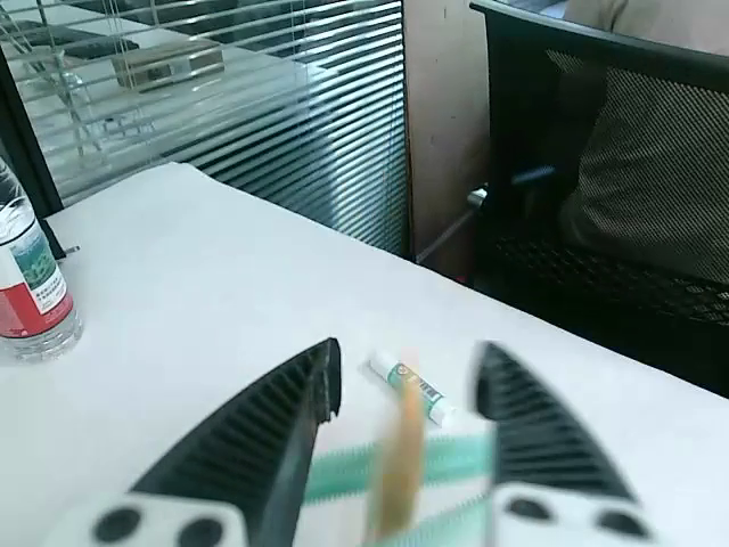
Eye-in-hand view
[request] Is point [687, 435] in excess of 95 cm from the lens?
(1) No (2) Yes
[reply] 1
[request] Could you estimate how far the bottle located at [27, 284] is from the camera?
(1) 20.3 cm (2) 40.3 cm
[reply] 2
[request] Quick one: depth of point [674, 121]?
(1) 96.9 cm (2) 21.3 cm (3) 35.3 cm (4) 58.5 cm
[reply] 4
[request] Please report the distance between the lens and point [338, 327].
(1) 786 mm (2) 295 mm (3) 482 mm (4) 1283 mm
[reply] 3
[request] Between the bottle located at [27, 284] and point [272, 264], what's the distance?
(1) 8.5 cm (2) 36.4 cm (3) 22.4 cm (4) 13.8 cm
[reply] 3
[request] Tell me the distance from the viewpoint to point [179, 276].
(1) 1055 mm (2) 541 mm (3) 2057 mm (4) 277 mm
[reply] 2
